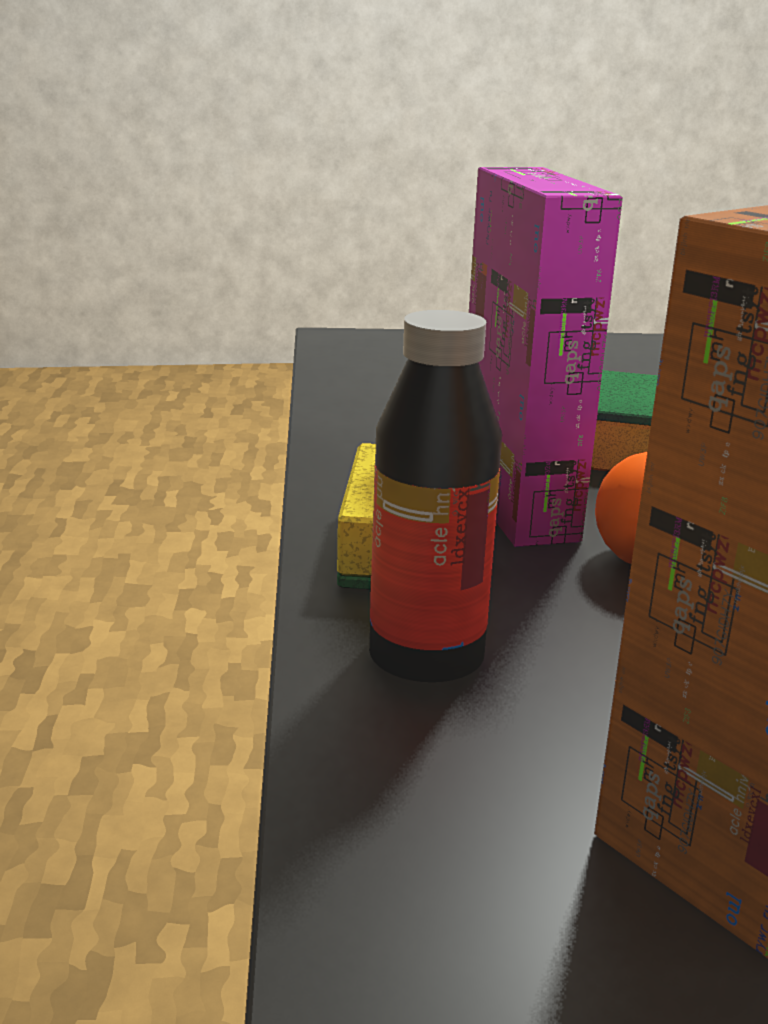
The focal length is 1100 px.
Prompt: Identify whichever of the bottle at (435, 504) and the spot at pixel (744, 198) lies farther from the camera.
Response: The spot at pixel (744, 198)

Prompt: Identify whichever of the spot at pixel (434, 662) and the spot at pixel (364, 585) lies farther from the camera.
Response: The spot at pixel (364, 585)

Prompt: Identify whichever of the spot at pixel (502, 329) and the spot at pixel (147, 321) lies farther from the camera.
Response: The spot at pixel (147, 321)

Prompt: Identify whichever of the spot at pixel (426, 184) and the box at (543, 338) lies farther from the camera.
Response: The spot at pixel (426, 184)

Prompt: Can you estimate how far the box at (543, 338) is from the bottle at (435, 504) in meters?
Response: Roughly 0.140 metres

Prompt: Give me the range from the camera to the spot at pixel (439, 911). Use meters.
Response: Roughly 0.327 metres

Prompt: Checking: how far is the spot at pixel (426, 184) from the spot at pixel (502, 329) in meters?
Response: Roughly 2.682 metres

